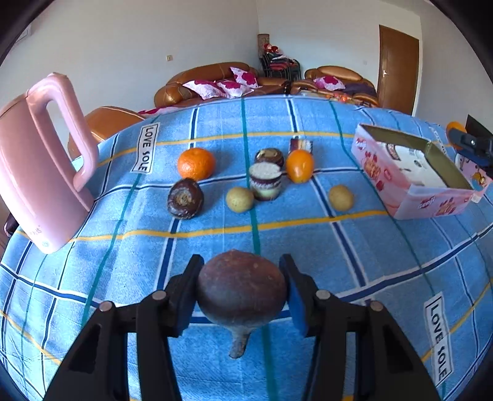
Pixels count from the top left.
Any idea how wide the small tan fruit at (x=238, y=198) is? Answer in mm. 26
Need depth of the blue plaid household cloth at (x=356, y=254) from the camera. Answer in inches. 5.3
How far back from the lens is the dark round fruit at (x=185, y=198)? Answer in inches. 7.0
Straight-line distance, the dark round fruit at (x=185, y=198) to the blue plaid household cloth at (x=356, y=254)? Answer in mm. 166
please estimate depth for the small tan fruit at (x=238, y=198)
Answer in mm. 176
